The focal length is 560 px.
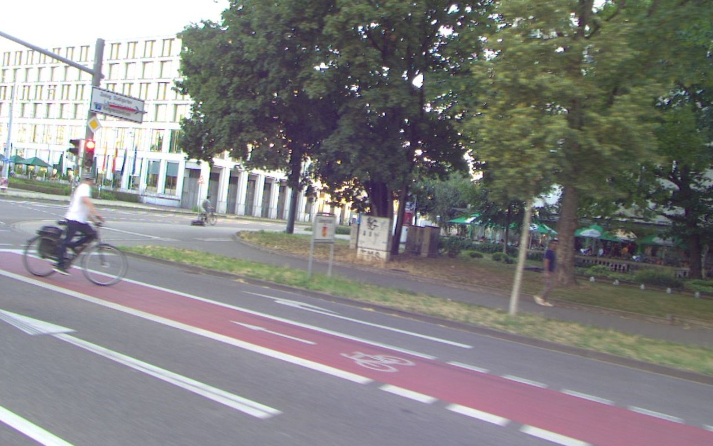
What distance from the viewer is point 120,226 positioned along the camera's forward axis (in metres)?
25.3

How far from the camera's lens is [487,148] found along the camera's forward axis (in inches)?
467

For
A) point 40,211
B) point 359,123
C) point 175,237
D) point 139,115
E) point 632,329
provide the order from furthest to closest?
point 40,211, point 175,237, point 139,115, point 359,123, point 632,329

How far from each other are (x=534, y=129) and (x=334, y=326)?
4.95 meters

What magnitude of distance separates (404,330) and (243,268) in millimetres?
6521

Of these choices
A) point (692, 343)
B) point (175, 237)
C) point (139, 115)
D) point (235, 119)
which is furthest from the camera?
point (175, 237)

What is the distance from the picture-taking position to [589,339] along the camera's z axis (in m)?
10.6

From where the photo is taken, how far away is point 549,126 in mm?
9969

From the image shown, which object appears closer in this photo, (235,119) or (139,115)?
(235,119)

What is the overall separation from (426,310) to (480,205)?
27919 millimetres

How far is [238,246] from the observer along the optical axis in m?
21.7

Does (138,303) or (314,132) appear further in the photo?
(314,132)

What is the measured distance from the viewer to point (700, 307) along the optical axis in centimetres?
1608

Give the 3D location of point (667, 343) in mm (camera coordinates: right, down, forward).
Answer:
(6195, 2318, 11366)

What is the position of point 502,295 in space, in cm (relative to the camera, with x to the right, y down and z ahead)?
(411, 196, 1590)

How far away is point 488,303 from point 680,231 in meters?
27.3

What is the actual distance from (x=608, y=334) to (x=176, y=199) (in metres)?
69.0

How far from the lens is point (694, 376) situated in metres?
8.71

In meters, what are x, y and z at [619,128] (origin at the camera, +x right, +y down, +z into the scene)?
(4.63, -1.60, 10.06)

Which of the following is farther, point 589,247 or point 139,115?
point 589,247

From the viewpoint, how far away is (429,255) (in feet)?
77.6

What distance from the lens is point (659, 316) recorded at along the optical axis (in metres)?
14.5

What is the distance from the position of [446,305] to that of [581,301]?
4.90 metres
